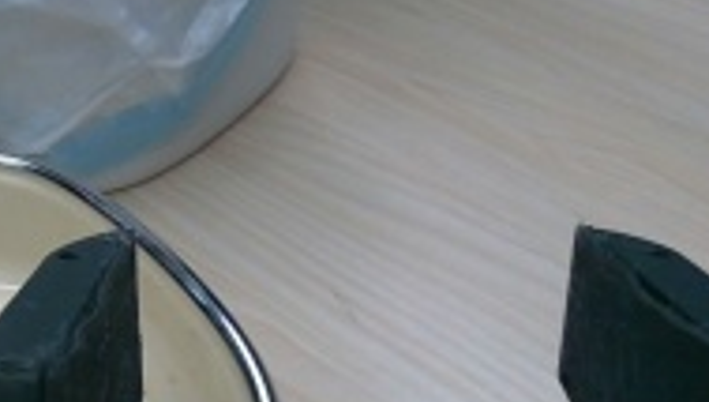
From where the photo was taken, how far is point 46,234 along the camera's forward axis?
187 mm

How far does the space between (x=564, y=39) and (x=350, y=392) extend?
25.0 centimetres

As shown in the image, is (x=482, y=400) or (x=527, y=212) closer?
(x=482, y=400)

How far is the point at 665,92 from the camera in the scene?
413 millimetres

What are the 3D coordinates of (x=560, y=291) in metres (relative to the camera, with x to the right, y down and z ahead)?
(0.079, 0.035, 0.322)

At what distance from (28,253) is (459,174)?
0.733ft

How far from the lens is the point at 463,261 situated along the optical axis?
1.099ft

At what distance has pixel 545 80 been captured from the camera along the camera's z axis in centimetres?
42.3

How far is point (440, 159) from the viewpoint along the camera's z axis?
383mm

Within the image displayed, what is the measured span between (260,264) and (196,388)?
179 millimetres

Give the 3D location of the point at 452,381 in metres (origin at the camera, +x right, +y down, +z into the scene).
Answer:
(0.034, 0.064, 0.292)

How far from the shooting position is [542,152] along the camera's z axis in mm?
382

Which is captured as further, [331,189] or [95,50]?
[331,189]

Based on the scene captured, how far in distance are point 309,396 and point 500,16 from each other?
0.885 feet

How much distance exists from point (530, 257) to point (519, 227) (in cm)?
1.7

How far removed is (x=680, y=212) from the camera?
35.0 cm

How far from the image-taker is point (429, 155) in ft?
1.261

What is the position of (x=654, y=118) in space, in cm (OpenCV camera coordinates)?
(14.0, -3.8, 39.7)

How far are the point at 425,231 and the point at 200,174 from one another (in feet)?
0.361

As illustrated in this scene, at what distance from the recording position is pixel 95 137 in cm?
33.7

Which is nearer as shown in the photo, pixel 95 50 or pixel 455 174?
pixel 95 50

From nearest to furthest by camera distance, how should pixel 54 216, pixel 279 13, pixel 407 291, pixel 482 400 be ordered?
pixel 54 216
pixel 482 400
pixel 407 291
pixel 279 13

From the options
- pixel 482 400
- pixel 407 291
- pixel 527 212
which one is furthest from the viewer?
pixel 527 212
